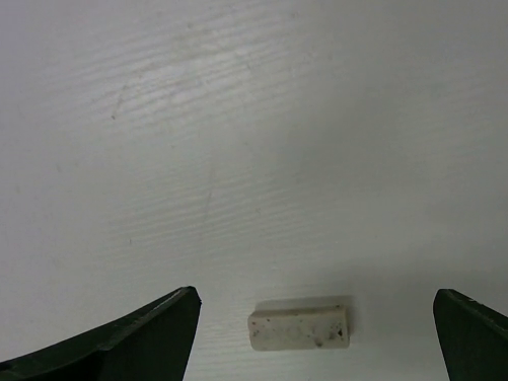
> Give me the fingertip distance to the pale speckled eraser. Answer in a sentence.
The gap from the gripper tips to the pale speckled eraser is around 65 millimeters.
